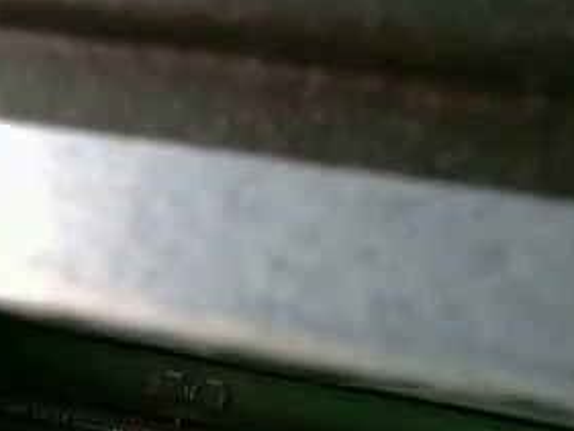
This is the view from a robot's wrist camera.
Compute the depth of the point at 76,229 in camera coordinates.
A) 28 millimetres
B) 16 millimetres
A) 28 millimetres
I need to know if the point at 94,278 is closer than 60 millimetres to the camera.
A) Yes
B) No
A) Yes
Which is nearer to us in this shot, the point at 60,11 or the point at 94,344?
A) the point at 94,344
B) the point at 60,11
B) the point at 60,11
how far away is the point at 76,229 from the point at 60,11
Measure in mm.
8 millimetres
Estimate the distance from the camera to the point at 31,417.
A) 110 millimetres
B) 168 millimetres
B) 168 millimetres
